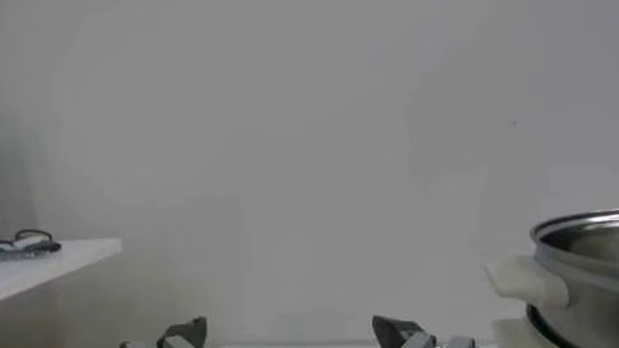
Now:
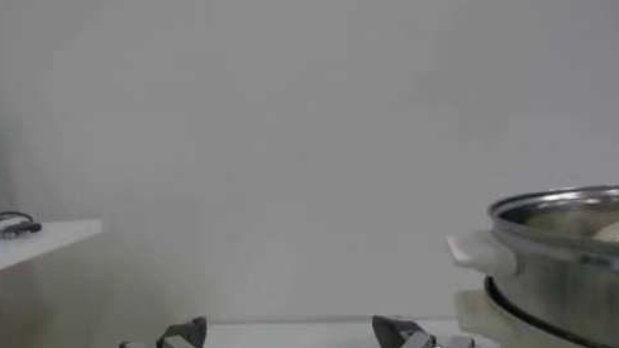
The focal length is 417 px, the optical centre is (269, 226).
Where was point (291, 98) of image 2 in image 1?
[314, 114]
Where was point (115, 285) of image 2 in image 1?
[133, 303]
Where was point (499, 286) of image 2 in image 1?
[545, 317]
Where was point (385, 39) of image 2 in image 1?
[411, 54]
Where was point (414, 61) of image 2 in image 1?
[441, 76]
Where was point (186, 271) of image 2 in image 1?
[205, 290]
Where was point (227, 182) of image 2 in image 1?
[247, 200]
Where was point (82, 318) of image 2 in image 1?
[99, 336]
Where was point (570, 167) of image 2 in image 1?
[607, 185]
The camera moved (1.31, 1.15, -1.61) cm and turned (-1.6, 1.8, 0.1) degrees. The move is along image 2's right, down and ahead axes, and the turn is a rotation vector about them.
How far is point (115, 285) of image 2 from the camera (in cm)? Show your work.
In image 1: (133, 303)
Lens distortion: small
With the camera's turn undone = (133, 303) rotated by (1.6, -1.8, -0.1) degrees = (119, 292)
Shift in y = 292 - 285 = 7 px, too small to triangulate
Depth by eye ~ 76.6 cm
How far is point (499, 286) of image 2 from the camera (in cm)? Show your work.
In image 1: (545, 317)
Lens distortion: small
With the camera's turn undone = (545, 317) rotated by (1.6, -1.8, -0.1) degrees = (525, 303)
Shift in x = 525 - 499 = 26 px
Pixels from centre = 525 - 269 = 256 px
Depth = (focal length * move right - pixels from centre * move ahead) / shift = (417 * 1.31 - 256 * (-1.61)) / 26 = (546.27 - (-412.16)) / 26 = 958.43 / 26 = 36.9 cm
